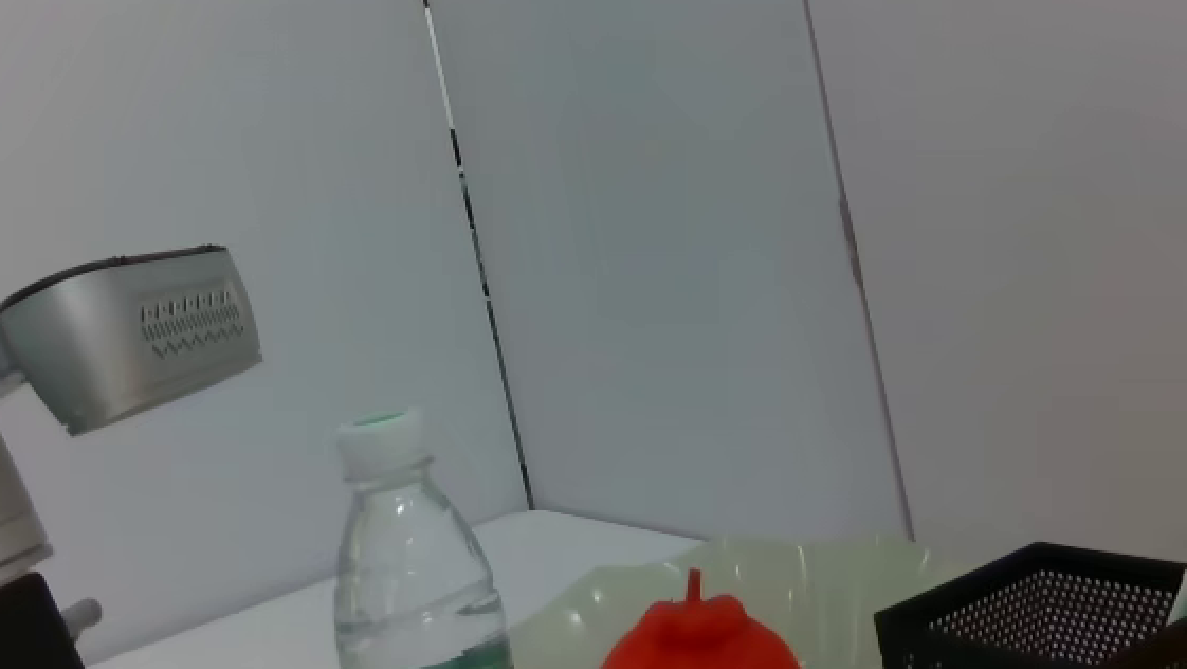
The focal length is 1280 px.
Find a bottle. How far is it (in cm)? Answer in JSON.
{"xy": [422, 644], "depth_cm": 43.4}
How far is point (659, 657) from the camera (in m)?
0.492
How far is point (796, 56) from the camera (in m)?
0.695
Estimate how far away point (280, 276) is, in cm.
94.2
